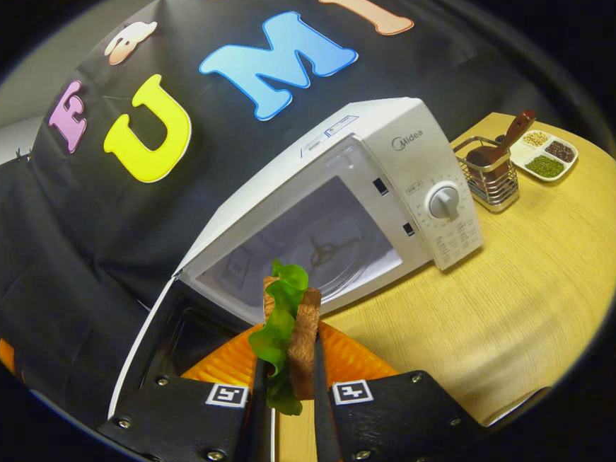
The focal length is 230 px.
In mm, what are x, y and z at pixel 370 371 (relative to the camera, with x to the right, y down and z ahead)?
(29, 70, 80)

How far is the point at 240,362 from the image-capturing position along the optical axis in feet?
0.282

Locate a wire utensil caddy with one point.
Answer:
(489,176)

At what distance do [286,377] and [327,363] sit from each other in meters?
0.025

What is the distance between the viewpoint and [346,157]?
0.203 m

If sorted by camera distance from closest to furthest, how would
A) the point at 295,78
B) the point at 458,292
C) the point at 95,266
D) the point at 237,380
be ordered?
the point at 237,380
the point at 458,292
the point at 295,78
the point at 95,266

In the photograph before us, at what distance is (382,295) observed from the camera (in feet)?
1.034

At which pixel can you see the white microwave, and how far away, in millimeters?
(399,161), 189 millimeters

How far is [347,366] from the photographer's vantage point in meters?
0.086

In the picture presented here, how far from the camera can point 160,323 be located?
195 mm

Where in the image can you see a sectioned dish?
(543, 156)

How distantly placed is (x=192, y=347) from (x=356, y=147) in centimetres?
30.3

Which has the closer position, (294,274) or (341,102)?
(294,274)

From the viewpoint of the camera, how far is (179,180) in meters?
0.537

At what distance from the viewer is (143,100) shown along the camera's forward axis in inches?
16.00

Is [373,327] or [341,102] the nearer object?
[373,327]

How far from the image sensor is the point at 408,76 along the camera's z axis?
426 millimetres

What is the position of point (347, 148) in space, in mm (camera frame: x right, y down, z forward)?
(38, -87, 197)

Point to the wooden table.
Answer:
(526, 296)

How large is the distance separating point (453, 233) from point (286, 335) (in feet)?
0.771

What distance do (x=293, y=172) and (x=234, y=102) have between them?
0.415 m
